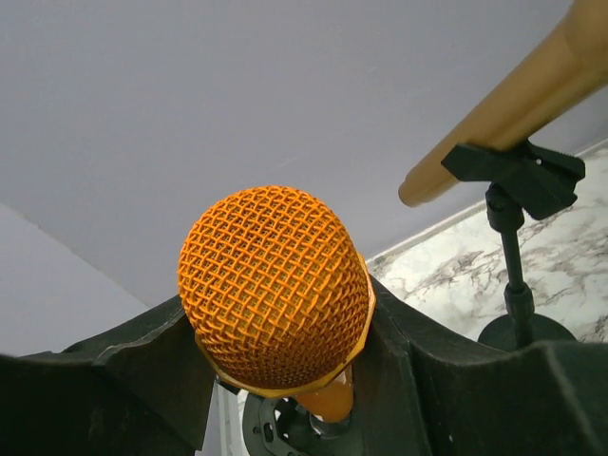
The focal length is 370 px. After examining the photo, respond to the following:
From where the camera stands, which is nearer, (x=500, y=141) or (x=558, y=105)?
(x=558, y=105)

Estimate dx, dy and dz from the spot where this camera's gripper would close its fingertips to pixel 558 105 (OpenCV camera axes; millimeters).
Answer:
(128, -80, 29)

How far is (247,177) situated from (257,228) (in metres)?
0.421

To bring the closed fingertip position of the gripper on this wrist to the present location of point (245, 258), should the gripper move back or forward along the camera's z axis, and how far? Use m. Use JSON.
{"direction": "back", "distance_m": 0.056}

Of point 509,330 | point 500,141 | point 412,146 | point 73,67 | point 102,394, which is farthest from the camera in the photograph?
point 412,146

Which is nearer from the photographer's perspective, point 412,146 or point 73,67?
point 73,67

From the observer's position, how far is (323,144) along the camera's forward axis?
50.1cm

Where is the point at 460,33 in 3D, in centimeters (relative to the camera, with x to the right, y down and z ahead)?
(18.8, -24.3, 44.9)

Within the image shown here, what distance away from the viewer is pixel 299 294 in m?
0.089

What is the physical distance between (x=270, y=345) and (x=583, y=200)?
613mm

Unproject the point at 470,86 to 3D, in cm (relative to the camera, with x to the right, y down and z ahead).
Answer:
(22.1, -19.6, 49.6)

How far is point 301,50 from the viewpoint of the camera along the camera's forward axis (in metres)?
0.422

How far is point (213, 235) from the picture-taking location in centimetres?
9.5

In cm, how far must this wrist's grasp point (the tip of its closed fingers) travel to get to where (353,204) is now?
43.8

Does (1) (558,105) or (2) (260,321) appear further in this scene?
(1) (558,105)

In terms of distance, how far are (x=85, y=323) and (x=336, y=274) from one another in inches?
19.09

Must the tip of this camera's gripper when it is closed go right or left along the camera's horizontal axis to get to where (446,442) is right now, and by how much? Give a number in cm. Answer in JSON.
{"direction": "right", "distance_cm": 2.9}

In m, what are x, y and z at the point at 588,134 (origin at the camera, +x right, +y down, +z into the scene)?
(0.455, -0.158, 0.593)

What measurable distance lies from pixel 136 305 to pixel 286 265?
56.5 centimetres

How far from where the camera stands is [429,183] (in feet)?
0.906

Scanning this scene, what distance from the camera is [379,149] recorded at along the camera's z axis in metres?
0.524

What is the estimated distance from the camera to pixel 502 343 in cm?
43.9

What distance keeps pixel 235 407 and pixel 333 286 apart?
0.565 metres

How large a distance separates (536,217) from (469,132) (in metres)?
0.072

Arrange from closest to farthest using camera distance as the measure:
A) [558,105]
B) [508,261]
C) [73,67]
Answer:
[558,105], [508,261], [73,67]

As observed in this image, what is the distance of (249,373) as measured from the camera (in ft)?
0.307

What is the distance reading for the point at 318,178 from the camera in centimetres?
53.1
